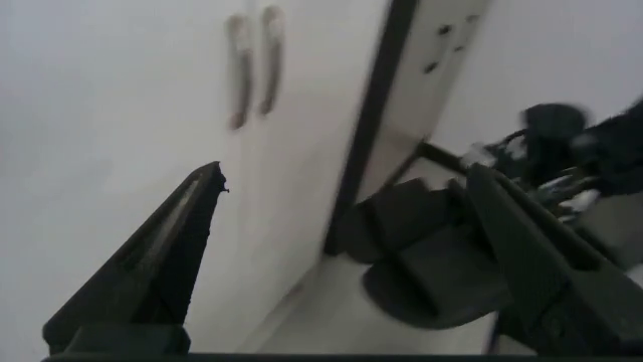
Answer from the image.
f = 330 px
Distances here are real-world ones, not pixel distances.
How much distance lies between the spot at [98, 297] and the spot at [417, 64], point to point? 72.7 centimeters.
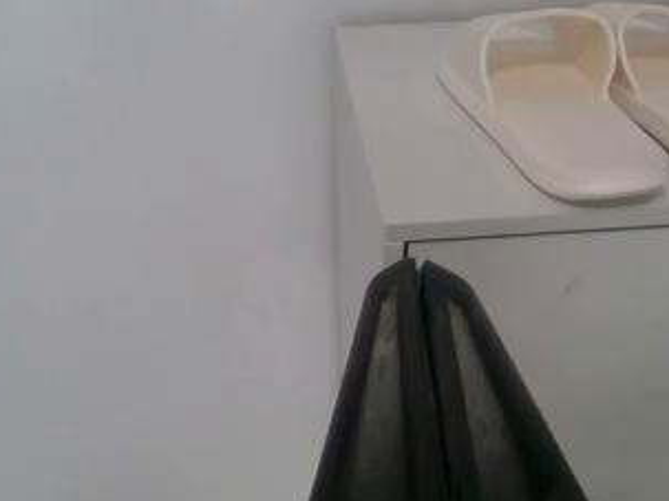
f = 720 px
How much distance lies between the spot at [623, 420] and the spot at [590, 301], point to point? 10.1 centimeters.
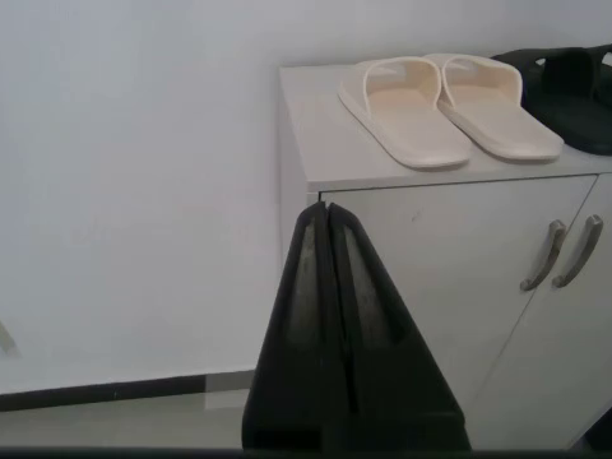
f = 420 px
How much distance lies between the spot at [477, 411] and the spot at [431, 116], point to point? 46.5 centimeters.
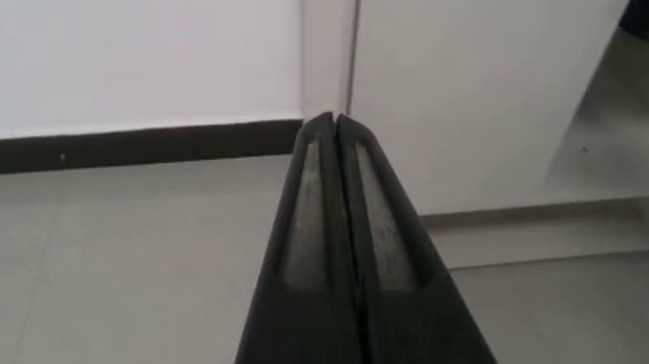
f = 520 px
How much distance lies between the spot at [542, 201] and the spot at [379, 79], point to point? 29.7 centimeters.
